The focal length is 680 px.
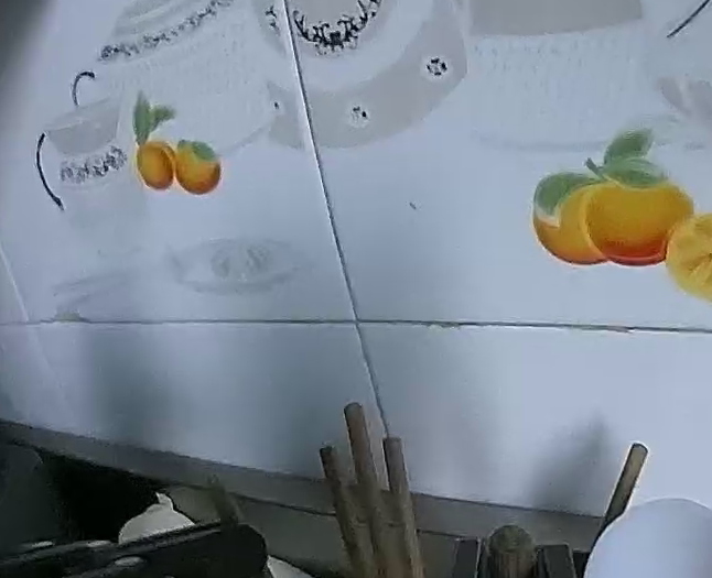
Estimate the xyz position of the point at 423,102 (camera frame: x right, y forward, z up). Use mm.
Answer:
(26, 274, 78)

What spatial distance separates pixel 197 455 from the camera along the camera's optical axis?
1.544ft

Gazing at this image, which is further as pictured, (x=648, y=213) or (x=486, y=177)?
(x=486, y=177)

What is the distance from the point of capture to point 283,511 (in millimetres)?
400

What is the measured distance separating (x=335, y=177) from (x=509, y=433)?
0.491 feet

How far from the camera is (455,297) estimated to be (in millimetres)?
305

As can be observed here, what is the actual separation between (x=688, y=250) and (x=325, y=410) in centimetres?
21.9

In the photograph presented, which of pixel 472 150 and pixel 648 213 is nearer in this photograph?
pixel 648 213

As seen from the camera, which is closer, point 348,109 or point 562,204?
point 562,204

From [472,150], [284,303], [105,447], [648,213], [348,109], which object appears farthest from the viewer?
[105,447]

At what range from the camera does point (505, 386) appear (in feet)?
1.022

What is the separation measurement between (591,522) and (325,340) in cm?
16.8

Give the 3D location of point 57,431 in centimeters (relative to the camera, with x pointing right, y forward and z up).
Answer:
(-28.3, 57.9, -12.0)

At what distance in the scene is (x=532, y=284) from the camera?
0.282 metres

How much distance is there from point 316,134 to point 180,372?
204mm

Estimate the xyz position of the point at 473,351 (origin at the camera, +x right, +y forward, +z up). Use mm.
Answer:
(55, 313, -29)

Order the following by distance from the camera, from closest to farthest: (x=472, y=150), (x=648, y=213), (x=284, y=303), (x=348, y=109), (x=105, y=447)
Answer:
1. (x=648, y=213)
2. (x=472, y=150)
3. (x=348, y=109)
4. (x=284, y=303)
5. (x=105, y=447)

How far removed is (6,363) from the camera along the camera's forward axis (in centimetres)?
58.4

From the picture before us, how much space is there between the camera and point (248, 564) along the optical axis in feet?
0.648

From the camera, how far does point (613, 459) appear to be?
0.976 feet

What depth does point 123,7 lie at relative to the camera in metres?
0.334

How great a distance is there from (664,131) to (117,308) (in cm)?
35.6

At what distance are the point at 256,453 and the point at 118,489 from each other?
5.56 inches
